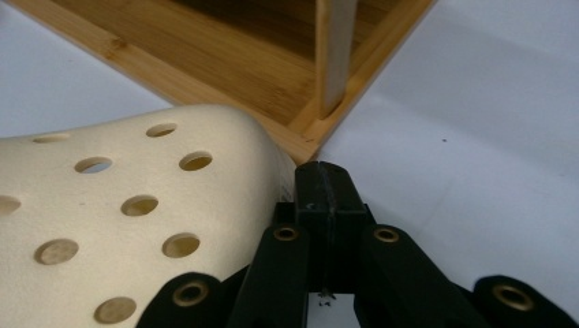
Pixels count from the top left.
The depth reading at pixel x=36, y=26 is 241 mm.
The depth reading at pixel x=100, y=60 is 214 mm.
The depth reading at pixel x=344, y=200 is 78 mm.
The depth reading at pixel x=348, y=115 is 176 mm.
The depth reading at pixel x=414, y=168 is 158 mm.
